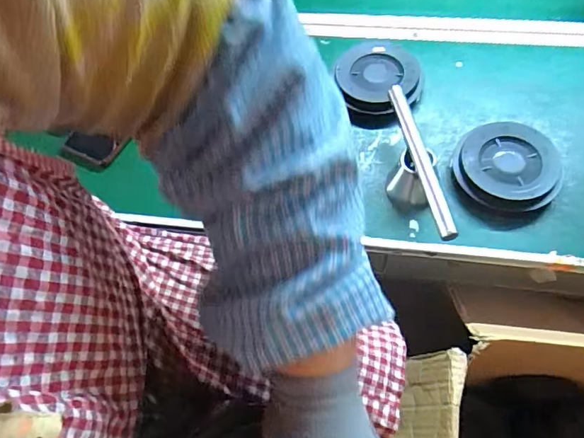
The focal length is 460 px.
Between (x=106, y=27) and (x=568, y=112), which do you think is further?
(x=568, y=112)

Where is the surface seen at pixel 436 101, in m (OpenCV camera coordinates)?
(0.192, -0.156, 0.601)

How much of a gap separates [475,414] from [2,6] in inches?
26.27

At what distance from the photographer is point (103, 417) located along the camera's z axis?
0.239 metres

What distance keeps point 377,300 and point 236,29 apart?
0.525ft

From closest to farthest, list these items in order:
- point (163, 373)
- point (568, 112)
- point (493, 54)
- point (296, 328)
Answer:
1. point (296, 328)
2. point (163, 373)
3. point (568, 112)
4. point (493, 54)

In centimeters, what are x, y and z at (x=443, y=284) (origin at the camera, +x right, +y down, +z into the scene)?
(21.9, 9.4, 64.7)

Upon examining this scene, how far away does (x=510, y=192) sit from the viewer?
50.2 cm

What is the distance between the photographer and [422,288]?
66.1 cm

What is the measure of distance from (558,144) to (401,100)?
0.676 ft

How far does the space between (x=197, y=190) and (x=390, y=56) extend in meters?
0.468

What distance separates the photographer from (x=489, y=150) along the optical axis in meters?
0.530

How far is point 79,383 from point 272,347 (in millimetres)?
103

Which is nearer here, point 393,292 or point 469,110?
point 469,110

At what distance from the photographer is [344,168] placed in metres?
0.246

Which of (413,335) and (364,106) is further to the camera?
(413,335)

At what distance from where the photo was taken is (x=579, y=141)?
0.558 m

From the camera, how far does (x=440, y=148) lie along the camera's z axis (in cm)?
56.3

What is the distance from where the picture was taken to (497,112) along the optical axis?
1.914 feet

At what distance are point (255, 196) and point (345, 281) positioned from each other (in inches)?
2.64

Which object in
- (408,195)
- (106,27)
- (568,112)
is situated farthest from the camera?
(568,112)

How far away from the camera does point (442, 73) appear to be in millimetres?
624

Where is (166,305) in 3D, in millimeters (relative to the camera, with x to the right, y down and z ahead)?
(-105, 72, 384)
